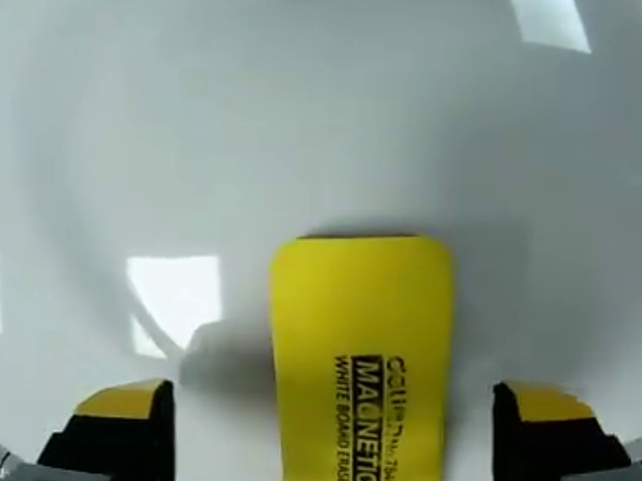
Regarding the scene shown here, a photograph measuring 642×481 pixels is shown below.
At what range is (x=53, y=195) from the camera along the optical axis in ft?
0.42

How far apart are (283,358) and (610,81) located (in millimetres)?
171

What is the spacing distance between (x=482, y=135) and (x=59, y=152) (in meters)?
0.17

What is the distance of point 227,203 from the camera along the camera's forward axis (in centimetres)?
12.6

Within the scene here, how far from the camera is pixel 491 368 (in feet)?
0.41

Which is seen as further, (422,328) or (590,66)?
(590,66)

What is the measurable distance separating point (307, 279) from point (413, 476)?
0.07m

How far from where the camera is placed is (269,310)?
126 millimetres

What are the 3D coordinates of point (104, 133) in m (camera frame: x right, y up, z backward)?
(-0.084, 0.040, -0.128)

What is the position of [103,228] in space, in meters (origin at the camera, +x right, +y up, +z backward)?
(-0.082, 0.004, -0.127)

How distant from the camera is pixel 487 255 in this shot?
12.4cm

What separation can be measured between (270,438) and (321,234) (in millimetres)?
77

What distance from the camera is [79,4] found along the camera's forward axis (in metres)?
0.13

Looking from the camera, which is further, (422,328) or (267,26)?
(267,26)

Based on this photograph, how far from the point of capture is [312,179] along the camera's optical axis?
126 millimetres

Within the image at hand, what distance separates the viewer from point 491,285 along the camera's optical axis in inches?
4.88

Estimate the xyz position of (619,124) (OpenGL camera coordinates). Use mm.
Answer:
(127, 48, -122)

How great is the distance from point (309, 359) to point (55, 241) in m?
0.11

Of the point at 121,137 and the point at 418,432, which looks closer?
the point at 418,432

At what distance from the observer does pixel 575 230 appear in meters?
0.12

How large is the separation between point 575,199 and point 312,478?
0.13 metres
